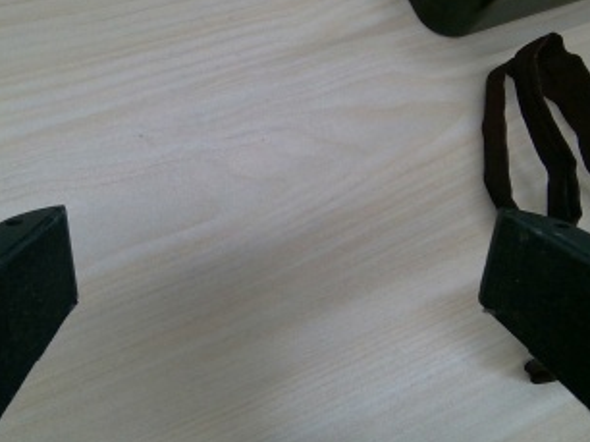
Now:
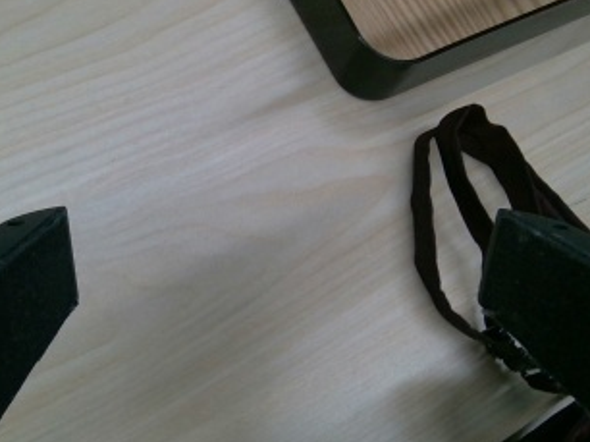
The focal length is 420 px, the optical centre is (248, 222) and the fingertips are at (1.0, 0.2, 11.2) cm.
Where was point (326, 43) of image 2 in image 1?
out of view
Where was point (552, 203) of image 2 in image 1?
out of view
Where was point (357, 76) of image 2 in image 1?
[439, 14]
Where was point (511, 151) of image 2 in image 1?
[585, 86]
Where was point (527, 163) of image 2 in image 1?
out of view
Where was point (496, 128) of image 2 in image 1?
[571, 57]
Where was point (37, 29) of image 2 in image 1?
out of view
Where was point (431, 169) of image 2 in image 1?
[505, 97]
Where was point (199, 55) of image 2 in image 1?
out of view
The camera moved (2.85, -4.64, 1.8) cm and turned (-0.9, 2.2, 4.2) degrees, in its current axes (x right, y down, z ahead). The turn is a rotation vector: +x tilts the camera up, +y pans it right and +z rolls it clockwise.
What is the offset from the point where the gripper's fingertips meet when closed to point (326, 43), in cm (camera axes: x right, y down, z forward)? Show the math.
Same point in image 1: out of view, so can't triangulate
Depth by eye ≈ 18.3 cm
Right of the camera = (x - centre x) · depth / focal length = (326 - 248) · 18.3 / 420 = 3.4 cm
Down from the camera = (y - centre y) · depth / focal length = (43 - 222) · 18.3 / 420 = -7.8 cm
Offset = (right, down, depth) - fingertips = (3.4, -7.8, 18.3) - (1.0, 0.2, 11.2) = (2.4, -8.0, 7.1) cm
Would the fingertips close on that exact spot? no
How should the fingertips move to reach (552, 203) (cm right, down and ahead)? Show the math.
Same point in image 1: out of view, so can't triangulate
Depth by eye ≈ 17.9 cm
Right of the camera = (x - centre x) · depth / focal length = (552 - 248) · 17.9 / 420 = 13.0 cm
Down from the camera = (y - centre y) · depth / focal length = (203 - 222) · 17.9 / 420 = -0.8 cm
Offset = (right, down, depth) - fingertips = (13.0, -0.8, 17.9) - (1.0, 0.2, 11.2) = (12.0, -1.0, 6.7) cm
Would the fingertips close on that exact spot? no
